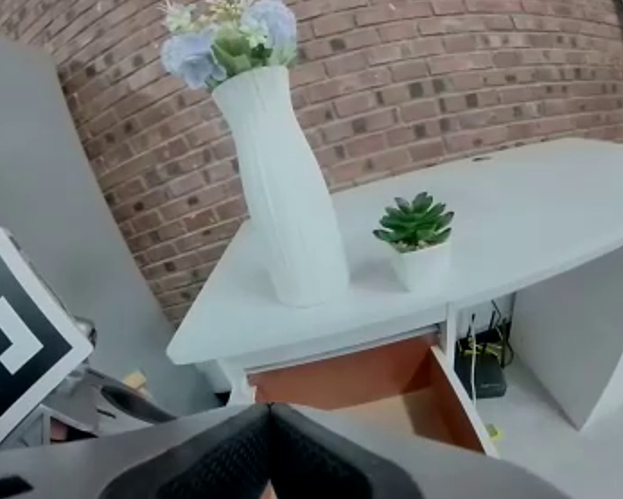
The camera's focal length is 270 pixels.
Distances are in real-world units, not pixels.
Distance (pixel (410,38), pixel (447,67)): 14 centimetres
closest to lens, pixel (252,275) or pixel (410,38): pixel (252,275)
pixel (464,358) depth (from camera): 95 centimetres
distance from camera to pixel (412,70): 72 centimetres
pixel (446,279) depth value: 27 centimetres
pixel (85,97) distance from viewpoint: 65 centimetres
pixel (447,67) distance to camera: 72 centimetres
